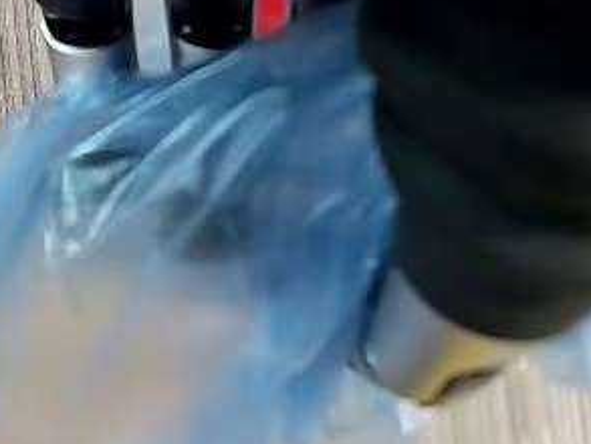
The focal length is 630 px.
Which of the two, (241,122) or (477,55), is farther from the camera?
(241,122)

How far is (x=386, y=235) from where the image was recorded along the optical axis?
111 mm

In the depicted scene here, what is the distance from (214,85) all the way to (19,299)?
0.056 m

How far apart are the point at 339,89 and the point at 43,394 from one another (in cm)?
7.9

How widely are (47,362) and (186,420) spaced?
0.029 m

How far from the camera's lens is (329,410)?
119 millimetres

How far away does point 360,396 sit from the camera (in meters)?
0.116

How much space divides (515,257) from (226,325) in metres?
0.066

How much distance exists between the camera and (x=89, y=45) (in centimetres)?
12.3

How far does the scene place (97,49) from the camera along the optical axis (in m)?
0.124

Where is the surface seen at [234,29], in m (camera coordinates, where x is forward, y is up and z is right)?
(0.120, 0.036, -0.011)

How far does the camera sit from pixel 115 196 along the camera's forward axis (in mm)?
126

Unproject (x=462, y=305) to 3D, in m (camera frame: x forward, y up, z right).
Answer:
(0.087, -0.012, 0.023)

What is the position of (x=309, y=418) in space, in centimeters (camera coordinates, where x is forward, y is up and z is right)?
(12.1, -3.8, 0.3)

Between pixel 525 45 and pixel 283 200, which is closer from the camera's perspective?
pixel 525 45

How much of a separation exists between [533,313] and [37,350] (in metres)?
0.091

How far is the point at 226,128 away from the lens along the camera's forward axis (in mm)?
125

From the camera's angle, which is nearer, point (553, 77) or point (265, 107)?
point (553, 77)

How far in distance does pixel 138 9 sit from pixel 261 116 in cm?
2.9

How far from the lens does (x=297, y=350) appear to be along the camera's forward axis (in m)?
0.122

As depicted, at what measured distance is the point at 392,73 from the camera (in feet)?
0.222
